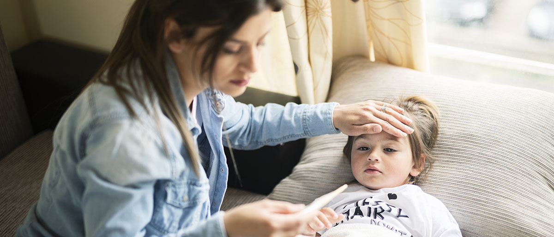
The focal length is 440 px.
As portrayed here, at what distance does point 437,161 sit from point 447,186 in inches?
2.9

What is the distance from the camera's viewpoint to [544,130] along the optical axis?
45.5 inches

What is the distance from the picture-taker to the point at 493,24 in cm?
158

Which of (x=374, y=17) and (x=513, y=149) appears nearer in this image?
(x=513, y=149)

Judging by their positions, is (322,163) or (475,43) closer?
(322,163)

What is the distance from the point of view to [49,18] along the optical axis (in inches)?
76.0

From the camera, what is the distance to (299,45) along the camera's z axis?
1364mm

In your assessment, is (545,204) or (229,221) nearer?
(229,221)

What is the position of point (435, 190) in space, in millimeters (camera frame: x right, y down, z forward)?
(408, 184, 1144)

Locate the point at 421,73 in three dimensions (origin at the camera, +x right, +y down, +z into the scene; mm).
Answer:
(451, -140, 1383)

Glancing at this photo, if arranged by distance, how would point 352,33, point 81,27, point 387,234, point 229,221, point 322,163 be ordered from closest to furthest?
point 229,221, point 387,234, point 322,163, point 352,33, point 81,27

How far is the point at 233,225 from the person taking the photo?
72 centimetres

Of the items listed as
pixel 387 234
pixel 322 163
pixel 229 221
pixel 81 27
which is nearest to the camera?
pixel 229 221

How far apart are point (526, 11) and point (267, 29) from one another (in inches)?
45.4

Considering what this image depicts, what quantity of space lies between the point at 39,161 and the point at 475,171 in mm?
1378

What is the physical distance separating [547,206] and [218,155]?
2.60 feet

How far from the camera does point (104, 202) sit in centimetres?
71

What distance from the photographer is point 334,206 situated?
1217mm

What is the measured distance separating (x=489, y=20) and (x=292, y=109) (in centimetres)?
89

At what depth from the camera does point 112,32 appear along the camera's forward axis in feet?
5.98

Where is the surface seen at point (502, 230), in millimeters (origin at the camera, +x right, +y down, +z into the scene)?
(528, 261, 1039)

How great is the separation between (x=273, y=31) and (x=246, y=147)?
479mm

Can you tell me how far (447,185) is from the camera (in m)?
1.13
